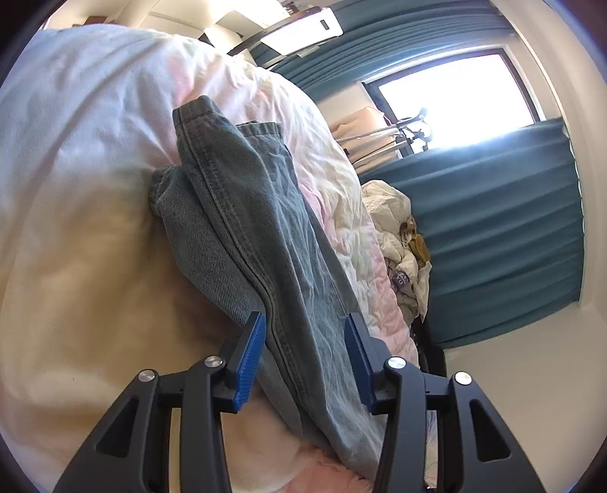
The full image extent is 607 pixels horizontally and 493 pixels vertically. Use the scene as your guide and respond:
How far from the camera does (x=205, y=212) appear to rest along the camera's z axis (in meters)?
0.138

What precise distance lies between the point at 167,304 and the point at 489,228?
184.6cm

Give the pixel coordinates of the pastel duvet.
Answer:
(76,190)

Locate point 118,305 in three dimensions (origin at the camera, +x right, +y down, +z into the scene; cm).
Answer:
(-10.5, 2.6, 10.0)

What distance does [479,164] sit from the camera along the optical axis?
3.669ft

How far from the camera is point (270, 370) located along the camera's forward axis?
0.159 m

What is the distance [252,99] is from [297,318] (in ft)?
0.976

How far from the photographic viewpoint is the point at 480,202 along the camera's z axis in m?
1.230

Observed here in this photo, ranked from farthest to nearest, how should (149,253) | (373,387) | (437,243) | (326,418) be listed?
(437,243)
(326,418)
(149,253)
(373,387)

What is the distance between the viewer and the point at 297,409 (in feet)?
0.567

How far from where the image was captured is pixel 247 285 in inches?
5.74

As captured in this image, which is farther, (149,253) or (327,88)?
(327,88)

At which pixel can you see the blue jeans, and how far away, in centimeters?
(247, 212), 14.6 centimeters

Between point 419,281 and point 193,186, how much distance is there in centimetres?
134.8

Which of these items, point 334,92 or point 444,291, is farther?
point 444,291

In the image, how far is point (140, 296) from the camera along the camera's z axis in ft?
0.382

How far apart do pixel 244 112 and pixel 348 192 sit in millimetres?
299

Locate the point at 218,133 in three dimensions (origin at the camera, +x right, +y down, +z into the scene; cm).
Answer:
(-5.6, -8.4, 13.1)

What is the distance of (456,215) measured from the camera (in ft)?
4.406
